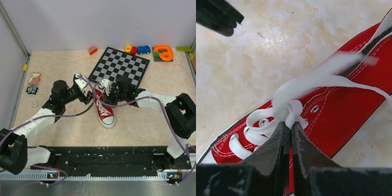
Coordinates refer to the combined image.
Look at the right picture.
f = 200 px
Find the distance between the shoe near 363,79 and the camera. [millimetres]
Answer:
167
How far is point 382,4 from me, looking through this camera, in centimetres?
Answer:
21.5
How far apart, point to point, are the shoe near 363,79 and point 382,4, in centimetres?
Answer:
10.7
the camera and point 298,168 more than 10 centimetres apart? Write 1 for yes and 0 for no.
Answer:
0
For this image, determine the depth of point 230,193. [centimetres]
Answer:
3.1
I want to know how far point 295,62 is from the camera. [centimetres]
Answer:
22.2
